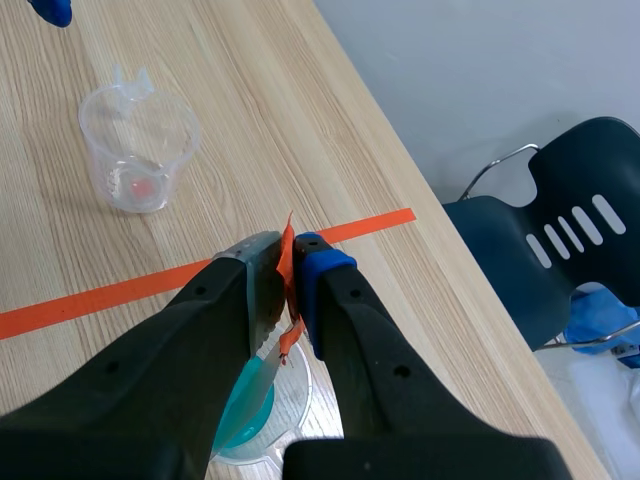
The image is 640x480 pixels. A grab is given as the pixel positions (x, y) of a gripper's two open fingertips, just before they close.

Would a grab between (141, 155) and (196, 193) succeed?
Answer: Yes

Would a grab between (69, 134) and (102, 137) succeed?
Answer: Yes

